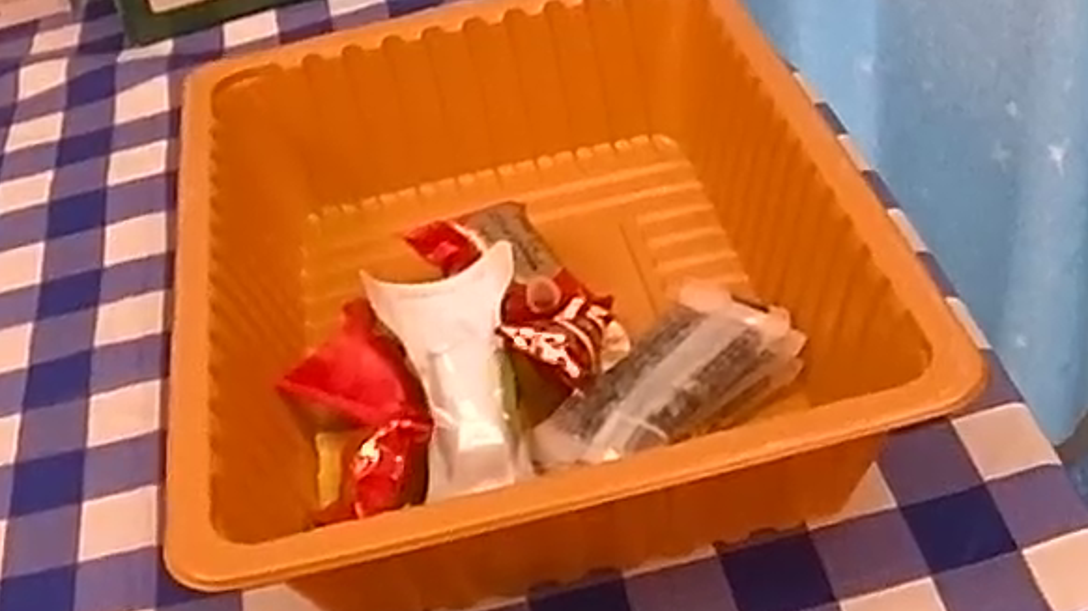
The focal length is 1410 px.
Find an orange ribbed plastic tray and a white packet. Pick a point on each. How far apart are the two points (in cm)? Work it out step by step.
Orange ribbed plastic tray: at (817, 193), depth ≈ 41.9 cm
White packet: at (466, 361), depth ≈ 43.0 cm
Difference across the image ≈ 12.1 cm
Depth difference = 43.0 - 41.9 = 1.1 cm
Total distance = sqrt(difference across the image^2 + depth difference^2) = sqrt(12.1^2 + 1.1^2) = 12.1 cm
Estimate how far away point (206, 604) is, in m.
0.42
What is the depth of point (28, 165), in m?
0.64
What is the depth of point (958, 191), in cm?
109.0
